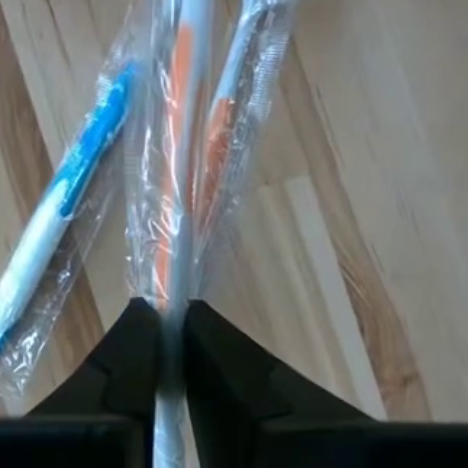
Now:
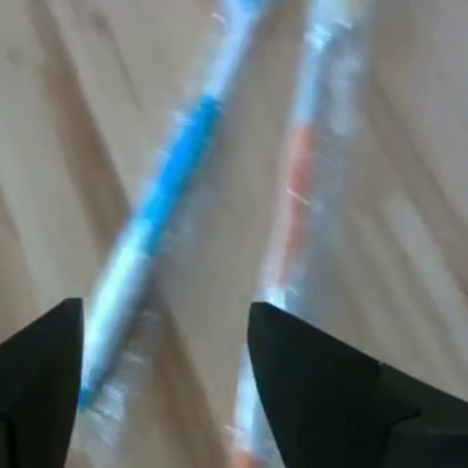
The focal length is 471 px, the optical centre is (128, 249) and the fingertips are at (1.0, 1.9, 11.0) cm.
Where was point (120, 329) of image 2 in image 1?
[32, 286]
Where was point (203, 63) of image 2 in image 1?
[135, 28]
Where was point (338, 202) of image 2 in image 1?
[245, 179]
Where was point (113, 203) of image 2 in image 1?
[36, 161]
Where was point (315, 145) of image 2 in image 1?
[230, 122]
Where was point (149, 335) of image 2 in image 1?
[59, 290]
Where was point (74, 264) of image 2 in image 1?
out of view
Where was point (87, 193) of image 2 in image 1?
[10, 148]
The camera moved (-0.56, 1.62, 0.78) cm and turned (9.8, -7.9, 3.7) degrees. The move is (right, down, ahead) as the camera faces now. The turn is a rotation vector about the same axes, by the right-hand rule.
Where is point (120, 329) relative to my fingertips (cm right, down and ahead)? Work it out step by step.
Match in image 1: (32, 286)
Lens distortion: small
Corrected for the turn = (32, 286) rotated by (-9.8, 7.9, -3.7) degrees = (102, 372)
Shift in y = 372 − 329 = 43 px
Pixels from centre = 372 − 249 = 123 px
Depth = (focal length × move down − pixels from centre × move ahead) ÷ shift = (471 × 1.62 − 123 × 0.78) ÷ 43 = (763.02 − 95.94) ÷ 43 = 667.08 ÷ 43 = 15.5 cm
Right of the camera = (x − centre x) × depth ÷ focal length = (120 − 128) × 15.5 ÷ 471 = -0.3 cm
Down from the camera = (y − centre y) × depth ÷ focal length = (329 − 249) × 15.5 ÷ 471 = 2.6 cm
From the fingertips = (right, down, depth) − fingertips = (-0.3, 2.6, 15.5) − (1.0, 1.9, 11.0) = (-1.3, 0.7, 4.5) cm
Would closing now pinch that exact spot? no
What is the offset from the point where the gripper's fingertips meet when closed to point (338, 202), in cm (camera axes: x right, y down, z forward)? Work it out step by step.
Match in image 1: (245, 179)
Lens distortion: small
Corrected for the turn = (245, 179) rotated by (-9.8, 7.9, -3.7) degrees = (313, 249)
Shift in y = 249 − 202 = 47 px
Pixels from centre = 249 − 249 = 0 px
Depth = (focal length × move down − pixels from centre × move ahead) ÷ shift = (471 × 1.62 − 0 × 0.78) ÷ 47 = (763.02 − 0) ÷ 47 = 763.02 ÷ 47 = 16.2 cm
Right of the camera = (x − centre x) × depth ÷ focal length = (338 − 128) × 16.2 ÷ 471 = 7.2 cm
Down from the camera = (y − centre y) × depth ÷ focal length = (202 − 249) × 16.2 ÷ 471 = -1.6 cm
From the fingertips = (right, down, depth) − fingertips = (7.2, -1.6, 16.2) − (1.0, 1.9, 11.0) = (6.2, -3.5, 5.2) cm
Would closing now pinch that exact spot? no
